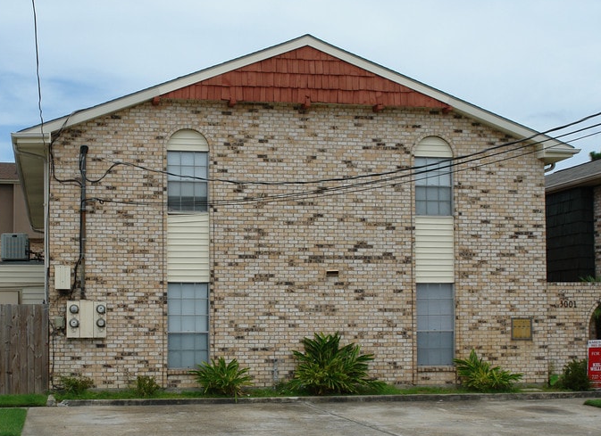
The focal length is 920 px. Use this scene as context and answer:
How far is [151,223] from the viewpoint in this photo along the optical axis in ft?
65.4

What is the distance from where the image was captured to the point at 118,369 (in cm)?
1940

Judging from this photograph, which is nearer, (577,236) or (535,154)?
(535,154)

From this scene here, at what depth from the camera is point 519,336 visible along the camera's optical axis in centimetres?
2116

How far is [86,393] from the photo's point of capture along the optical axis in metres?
18.9

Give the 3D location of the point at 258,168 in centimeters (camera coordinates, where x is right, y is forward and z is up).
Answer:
(-94, 2054, 112)

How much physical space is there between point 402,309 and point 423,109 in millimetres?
4687

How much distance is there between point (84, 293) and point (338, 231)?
574 cm

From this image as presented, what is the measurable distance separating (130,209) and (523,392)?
31.4ft

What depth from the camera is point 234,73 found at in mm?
20502

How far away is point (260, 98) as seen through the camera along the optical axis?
67.1 feet

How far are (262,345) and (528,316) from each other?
6242 mm

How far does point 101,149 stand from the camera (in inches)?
783

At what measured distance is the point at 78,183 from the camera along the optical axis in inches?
775

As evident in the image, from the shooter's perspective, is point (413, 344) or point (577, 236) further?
point (577, 236)

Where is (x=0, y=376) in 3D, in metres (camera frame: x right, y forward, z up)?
(-6.26, 18.92, -3.31)

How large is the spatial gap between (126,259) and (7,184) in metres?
31.3

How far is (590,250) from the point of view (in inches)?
1037

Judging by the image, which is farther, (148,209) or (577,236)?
(577,236)

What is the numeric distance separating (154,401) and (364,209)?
252 inches

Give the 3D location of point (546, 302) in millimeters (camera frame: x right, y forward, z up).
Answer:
(5718, 21390, -1977)
